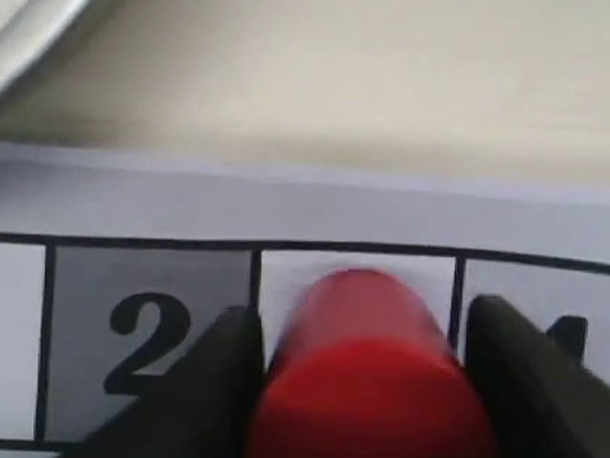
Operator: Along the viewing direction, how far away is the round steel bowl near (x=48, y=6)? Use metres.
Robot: Approximately 0.114 metres
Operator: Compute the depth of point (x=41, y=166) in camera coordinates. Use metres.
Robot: Approximately 0.162 metres
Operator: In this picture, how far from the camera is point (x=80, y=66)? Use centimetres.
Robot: Approximately 16.0 centimetres
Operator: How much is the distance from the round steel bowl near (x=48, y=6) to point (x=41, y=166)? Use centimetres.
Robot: Approximately 5.6 centimetres
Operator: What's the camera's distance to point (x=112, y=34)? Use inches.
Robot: Approximately 6.2 inches
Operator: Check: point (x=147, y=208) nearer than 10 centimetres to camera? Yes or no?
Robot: No
